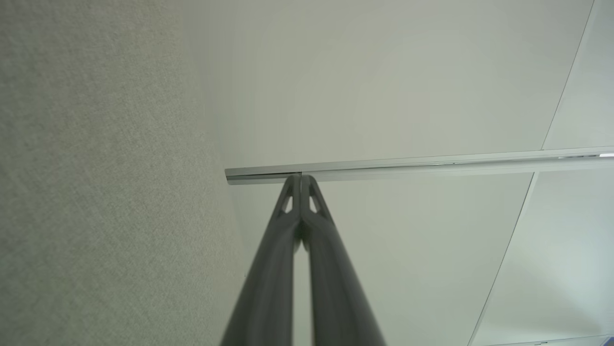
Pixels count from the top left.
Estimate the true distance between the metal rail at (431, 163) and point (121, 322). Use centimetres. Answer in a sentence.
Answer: The metal rail at (431, 163) and point (121, 322) are 77.3 centimetres apart.
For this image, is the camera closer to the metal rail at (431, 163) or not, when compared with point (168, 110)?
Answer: No.
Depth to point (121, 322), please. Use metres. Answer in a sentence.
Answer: The estimated depth of point (121, 322) from the camera is 0.177 metres.
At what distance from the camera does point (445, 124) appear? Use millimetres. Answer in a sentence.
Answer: The camera sees point (445, 124) at a depth of 676 millimetres.
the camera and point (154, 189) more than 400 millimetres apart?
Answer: No.
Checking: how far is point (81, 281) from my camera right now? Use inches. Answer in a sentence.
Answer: In this image, the depth of point (81, 281) is roughly 5.9 inches.
